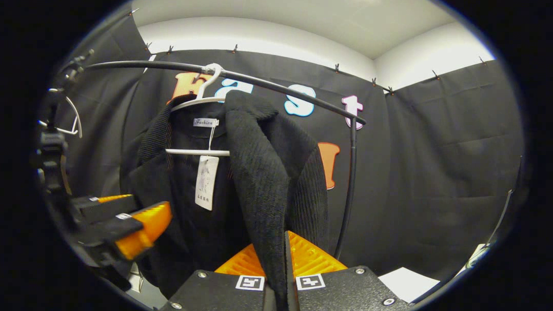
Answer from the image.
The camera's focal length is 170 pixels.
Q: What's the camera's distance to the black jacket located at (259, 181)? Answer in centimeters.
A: 14.3 centimeters
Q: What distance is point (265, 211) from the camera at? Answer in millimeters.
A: 123 millimeters
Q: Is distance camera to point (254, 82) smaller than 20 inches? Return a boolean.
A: true
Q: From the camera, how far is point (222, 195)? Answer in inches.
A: 9.5 inches
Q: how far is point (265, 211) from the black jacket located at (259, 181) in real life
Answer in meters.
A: 0.032 meters
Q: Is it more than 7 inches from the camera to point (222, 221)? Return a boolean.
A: true
